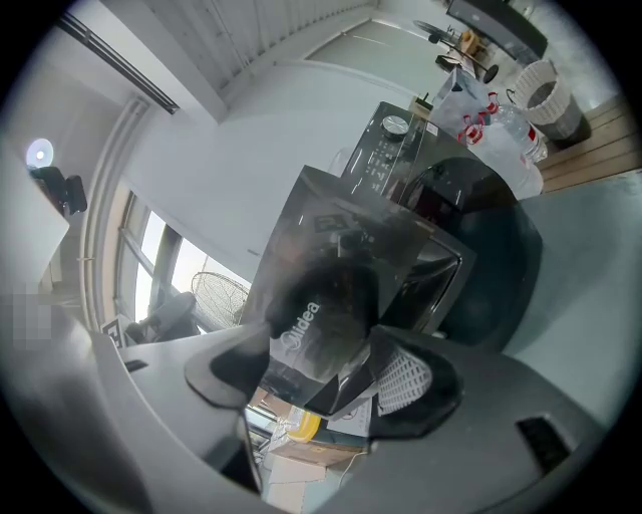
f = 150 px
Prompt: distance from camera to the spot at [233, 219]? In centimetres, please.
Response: ~112.4 centimetres

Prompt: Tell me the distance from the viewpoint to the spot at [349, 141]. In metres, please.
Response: ~1.065 metres

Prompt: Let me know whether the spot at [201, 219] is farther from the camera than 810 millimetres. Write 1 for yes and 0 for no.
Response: 1

